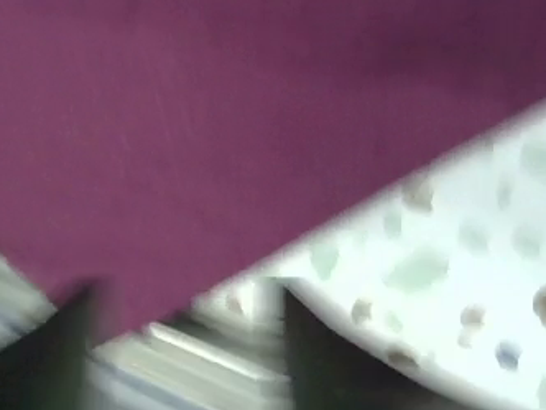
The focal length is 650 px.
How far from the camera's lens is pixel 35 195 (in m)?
0.318

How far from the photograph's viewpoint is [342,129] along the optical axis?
0.219 meters

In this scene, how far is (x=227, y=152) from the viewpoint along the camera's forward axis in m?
0.247

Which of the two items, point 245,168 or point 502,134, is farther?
point 245,168

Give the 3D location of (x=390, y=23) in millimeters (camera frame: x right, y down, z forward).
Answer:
(33, -52, 192)

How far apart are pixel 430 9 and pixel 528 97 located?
37 millimetres

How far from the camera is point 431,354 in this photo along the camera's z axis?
0.873ft

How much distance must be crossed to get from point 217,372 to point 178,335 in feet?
0.097

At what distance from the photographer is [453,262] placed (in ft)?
0.769

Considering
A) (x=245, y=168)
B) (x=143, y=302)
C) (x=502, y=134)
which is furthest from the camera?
(x=143, y=302)

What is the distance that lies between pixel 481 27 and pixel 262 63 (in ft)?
0.226

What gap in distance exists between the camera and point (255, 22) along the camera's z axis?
0.209 metres

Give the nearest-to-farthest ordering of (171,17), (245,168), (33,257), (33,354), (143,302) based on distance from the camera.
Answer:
(33,354)
(171,17)
(245,168)
(143,302)
(33,257)

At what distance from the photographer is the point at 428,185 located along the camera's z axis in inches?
8.66

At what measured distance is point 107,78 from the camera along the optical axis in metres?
0.251

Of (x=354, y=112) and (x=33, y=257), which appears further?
(x=33, y=257)

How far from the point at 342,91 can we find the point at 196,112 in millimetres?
59

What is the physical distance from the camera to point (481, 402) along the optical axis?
27.0 cm

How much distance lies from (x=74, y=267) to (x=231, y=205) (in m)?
0.126

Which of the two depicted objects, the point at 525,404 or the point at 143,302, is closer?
the point at 525,404

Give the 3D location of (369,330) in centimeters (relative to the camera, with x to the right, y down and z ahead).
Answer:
(3.9, 5.2, 27.4)

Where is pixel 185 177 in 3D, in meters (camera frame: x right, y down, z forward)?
(-0.036, -0.011, 0.264)

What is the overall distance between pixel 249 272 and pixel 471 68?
132 millimetres
